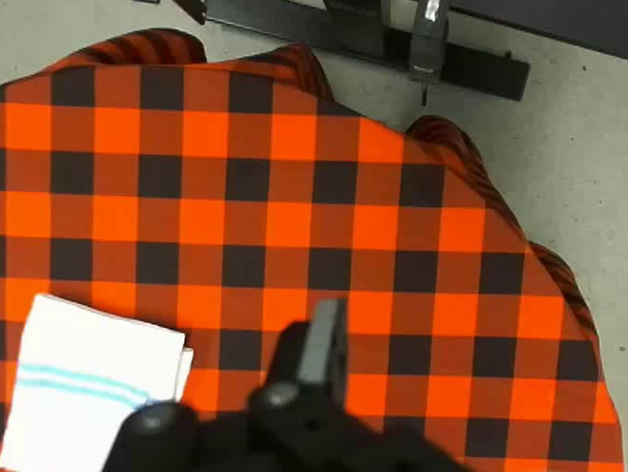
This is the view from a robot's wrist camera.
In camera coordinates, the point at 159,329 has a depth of 673 millimeters.
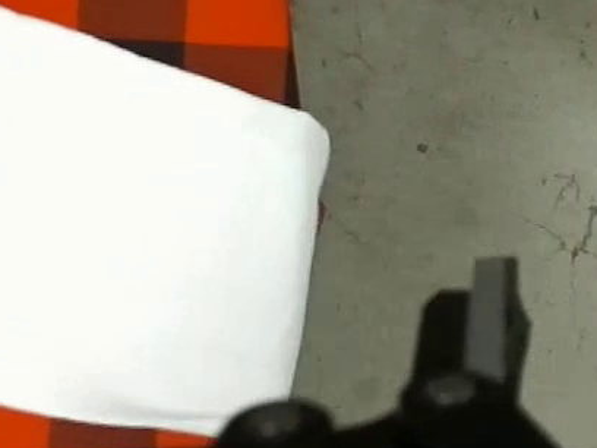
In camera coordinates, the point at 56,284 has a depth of 432 millimeters.
